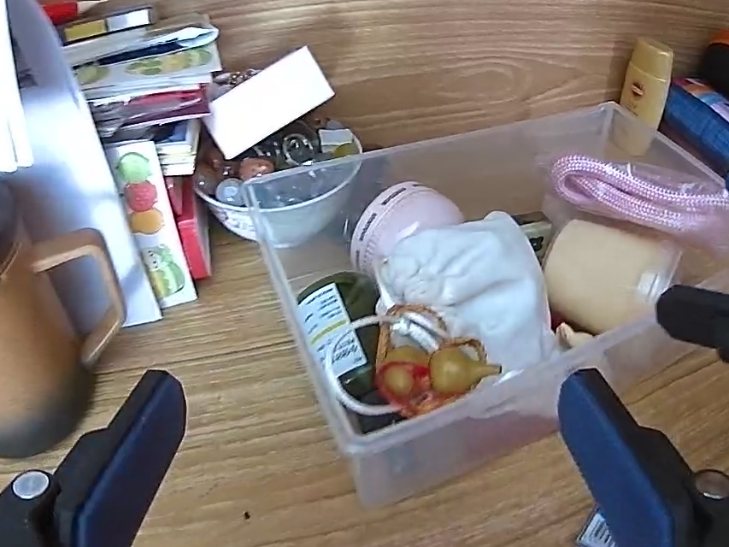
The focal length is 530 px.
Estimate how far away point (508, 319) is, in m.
0.203
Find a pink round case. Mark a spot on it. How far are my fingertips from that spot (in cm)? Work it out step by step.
Where the fingertips would meet: pixel (372, 372), depth ≈ 13.1 cm
Pink round case: pixel (399, 211), depth ≈ 26.2 cm
Forward = object depth − fingertip depth = 26.2 − 13.1 = 13.1 cm
Right of the fingertips ≈ 1.3 cm
Down from the fingertips ≈ -4.7 cm
Straight-line distance = √(forward² + right² + down²) = √(13.1² + 1.3² + (-4.7)²) = 14.0 cm
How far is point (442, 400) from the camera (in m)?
0.174
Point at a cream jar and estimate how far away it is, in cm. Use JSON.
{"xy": [603, 271], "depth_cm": 24.0}
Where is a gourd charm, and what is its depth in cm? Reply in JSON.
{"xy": [442, 367], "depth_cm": 17.6}
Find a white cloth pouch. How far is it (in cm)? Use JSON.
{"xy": [475, 271], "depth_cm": 20.7}
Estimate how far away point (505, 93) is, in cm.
41.1
